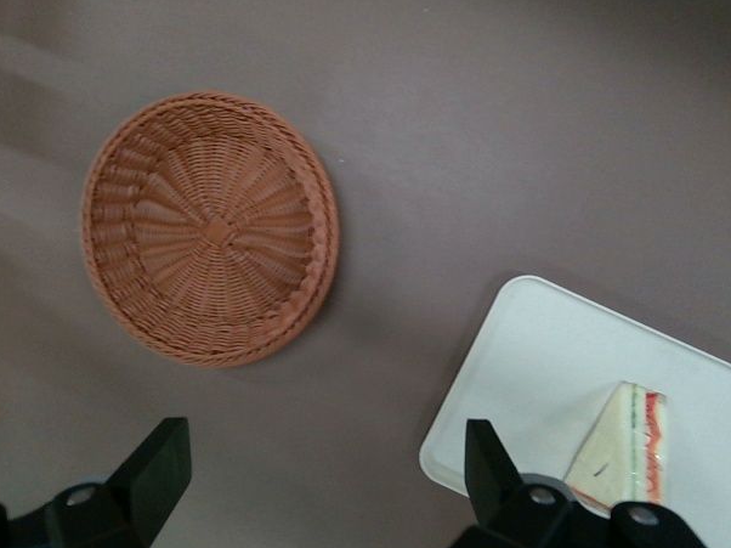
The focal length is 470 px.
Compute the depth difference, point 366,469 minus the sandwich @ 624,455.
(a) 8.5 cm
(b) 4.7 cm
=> (a) 8.5 cm
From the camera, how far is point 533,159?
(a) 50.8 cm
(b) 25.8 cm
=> (a) 50.8 cm
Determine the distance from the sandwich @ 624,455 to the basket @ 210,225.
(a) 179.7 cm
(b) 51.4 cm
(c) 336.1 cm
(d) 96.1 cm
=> (b) 51.4 cm
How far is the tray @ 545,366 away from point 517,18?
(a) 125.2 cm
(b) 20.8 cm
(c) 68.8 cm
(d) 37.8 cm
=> (d) 37.8 cm
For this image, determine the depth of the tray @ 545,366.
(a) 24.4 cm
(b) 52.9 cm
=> (b) 52.9 cm
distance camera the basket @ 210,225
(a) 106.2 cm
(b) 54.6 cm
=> (b) 54.6 cm
